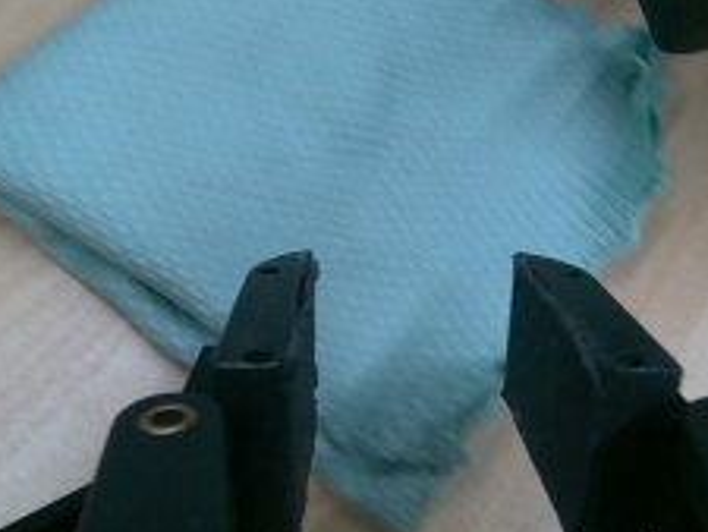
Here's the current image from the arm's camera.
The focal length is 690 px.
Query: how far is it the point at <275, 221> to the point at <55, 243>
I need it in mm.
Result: Roughly 46 millimeters
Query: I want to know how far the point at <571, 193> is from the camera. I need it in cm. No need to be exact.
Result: Roughly 16 centimeters
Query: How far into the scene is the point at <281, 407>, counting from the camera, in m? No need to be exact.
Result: Roughly 0.07 meters
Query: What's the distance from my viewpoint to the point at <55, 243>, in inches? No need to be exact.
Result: Roughly 6 inches
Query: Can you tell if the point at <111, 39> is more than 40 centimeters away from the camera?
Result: Nope
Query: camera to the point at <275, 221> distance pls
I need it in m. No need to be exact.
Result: Roughly 0.15 meters
